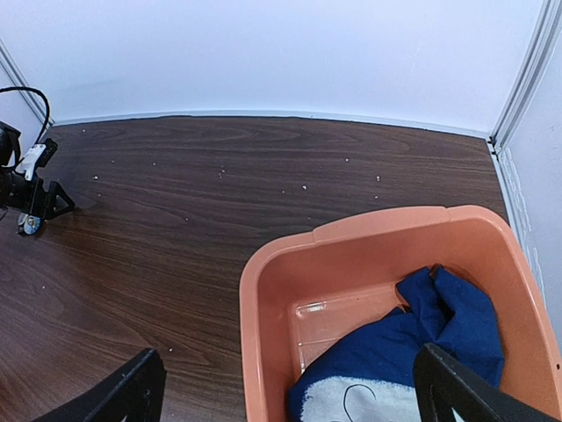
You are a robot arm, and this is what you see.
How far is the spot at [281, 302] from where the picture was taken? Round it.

0.31 m

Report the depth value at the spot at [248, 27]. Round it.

0.43 m

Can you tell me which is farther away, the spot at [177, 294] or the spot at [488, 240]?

the spot at [177, 294]

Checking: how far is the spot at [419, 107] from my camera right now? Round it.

0.49 m

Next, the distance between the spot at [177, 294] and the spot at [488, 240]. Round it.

0.38 m

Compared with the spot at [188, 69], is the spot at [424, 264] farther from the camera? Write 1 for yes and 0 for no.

0

